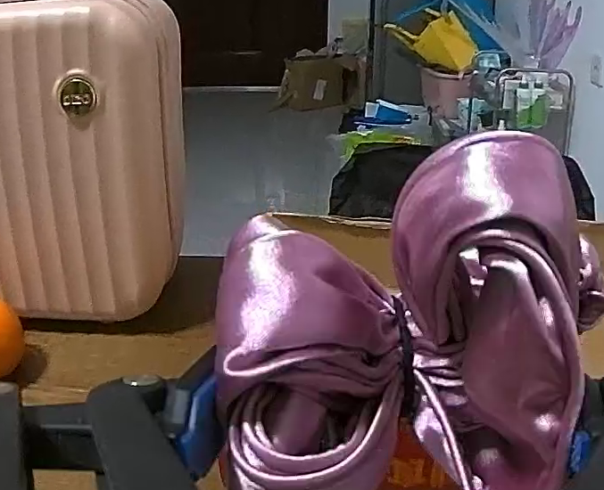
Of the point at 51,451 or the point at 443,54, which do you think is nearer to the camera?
the point at 51,451

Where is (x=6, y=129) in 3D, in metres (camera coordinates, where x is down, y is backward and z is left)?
(-0.072, -0.407, 0.197)

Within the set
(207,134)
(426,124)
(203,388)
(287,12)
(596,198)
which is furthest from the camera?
(287,12)

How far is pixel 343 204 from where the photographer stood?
4.030 feet

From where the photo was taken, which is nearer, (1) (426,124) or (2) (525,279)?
(2) (525,279)

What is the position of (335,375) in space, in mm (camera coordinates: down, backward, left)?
(24, -119, -6)

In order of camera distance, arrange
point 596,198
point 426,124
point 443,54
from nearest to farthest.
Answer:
1. point 596,198
2. point 443,54
3. point 426,124

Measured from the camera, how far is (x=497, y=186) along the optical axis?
0.10 meters

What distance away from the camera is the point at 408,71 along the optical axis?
2879mm

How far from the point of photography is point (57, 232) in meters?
0.44

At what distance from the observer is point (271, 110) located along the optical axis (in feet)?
13.65

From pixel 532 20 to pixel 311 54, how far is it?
2.19 metres

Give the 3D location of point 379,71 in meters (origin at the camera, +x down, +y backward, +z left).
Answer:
(-0.793, -2.975, -0.349)

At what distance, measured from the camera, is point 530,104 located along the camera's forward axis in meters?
1.79

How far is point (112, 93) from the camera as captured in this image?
0.40 m

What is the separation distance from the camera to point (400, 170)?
1.24m

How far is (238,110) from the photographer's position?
4.17 meters

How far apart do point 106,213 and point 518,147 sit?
367 millimetres

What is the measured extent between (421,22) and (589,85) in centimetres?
101.8

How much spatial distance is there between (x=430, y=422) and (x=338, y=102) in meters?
4.11

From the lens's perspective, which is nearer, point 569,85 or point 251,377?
point 251,377

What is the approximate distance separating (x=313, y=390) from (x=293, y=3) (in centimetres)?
468.5

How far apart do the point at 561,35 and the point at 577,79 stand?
0.20 meters
